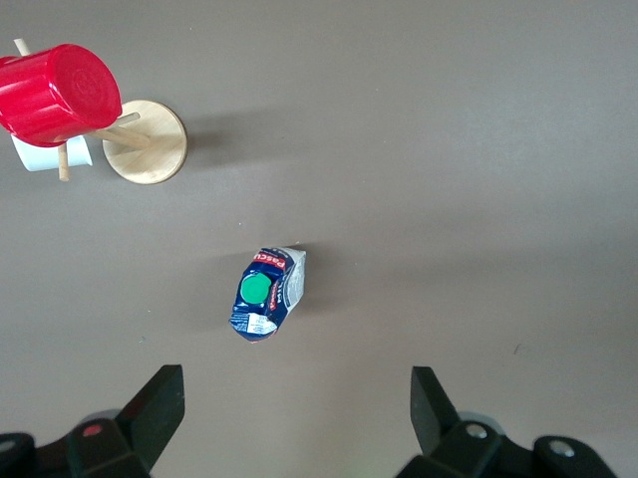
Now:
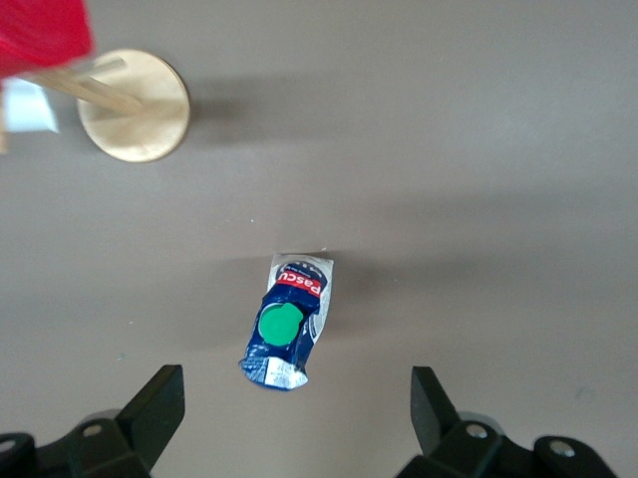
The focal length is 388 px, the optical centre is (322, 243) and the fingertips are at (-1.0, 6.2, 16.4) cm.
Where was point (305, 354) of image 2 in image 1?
[280, 317]
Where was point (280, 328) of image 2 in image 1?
[255, 291]
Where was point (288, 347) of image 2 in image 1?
[262, 305]
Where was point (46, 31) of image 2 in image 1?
[98, 104]
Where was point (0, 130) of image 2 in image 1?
[63, 166]
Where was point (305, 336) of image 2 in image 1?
[279, 304]
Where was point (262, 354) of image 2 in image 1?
[244, 310]
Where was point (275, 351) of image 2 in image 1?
[253, 308]
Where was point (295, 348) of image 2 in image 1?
[267, 305]
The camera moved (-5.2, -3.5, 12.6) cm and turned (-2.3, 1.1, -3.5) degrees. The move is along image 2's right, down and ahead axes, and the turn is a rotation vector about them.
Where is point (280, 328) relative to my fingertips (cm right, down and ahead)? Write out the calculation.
Match in image 1: (255, 291)
Lens distortion: small
With the camera's turn undone = (255, 291) rotated by (2.3, -1.1, 3.5) degrees = (245, 271)
Disparity in y = 271 - 328 = -57 px
Pixels from centre = 271 - 243 = 28 px
Depth = (focal length * move down - pixels from centre * move ahead) / disparity = (388 * (-3.5) - 28 * 12.6) / (-57) = (-1358 - 352.8) / (-57) = -1710.8 / (-57) = 30.0 cm
Right of the camera = (x - centre x) * depth / focal length = (280 - 322) * 30.0 / 388 = -3.2 cm
Down from the camera = (y - centre y) * depth / focal length = (328 - 243) * 30.0 / 388 = 6.6 cm
Offset = (right, down, depth) - fingertips = (-3.2, 6.6, 30.0) - (-1.0, 6.2, 16.4) = (-2.2, 0.4, 13.6) cm
Between the fingers? no
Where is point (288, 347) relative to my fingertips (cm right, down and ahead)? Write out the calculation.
Match in image 1: (262, 305)
Lens distortion: small
With the camera's turn undone = (262, 305) rotated by (2.3, -1.1, 3.5) degrees = (252, 285)
Disparity in y = 285 - 347 = -62 px
Pixels from centre = 285 - 243 = 42 px
Depth = (focal length * move down - pixels from centre * move ahead) / disparity = (388 * (-3.5) - 42 * 12.6) / (-62) = (-1358 - 529.2) / (-62) = -1887.2 / (-62) = 30.4 cm
Right of the camera = (x - centre x) * depth / focal length = (288 - 322) * 30.4 / 388 = -2.7 cm
Down from the camera = (y - centre y) * depth / focal length = (347 - 243) * 30.4 / 388 = 8.1 cm
Offset = (right, down, depth) - fingertips = (-2.7, 8.1, 30.4) - (-1.0, 6.2, 16.4) = (-1.7, 1.9, 14.0) cm
Between the fingers? no
